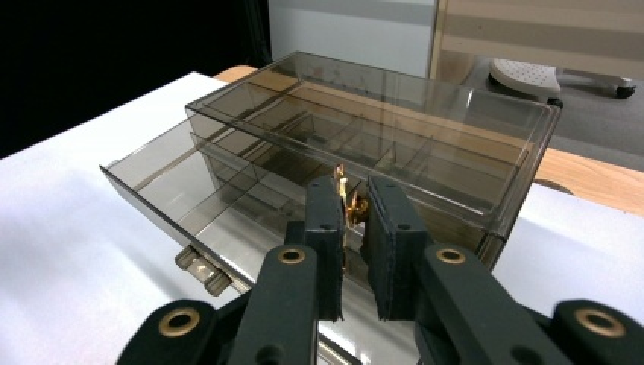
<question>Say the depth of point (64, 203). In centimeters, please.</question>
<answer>34.3</answer>
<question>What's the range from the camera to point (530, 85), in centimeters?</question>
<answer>144.7</answer>
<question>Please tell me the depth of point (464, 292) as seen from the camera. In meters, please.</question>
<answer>0.058</answer>
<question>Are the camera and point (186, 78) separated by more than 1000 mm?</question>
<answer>Nope.</answer>
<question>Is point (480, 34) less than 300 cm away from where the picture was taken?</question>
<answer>Yep.</answer>
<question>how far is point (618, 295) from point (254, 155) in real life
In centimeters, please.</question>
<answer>26.4</answer>
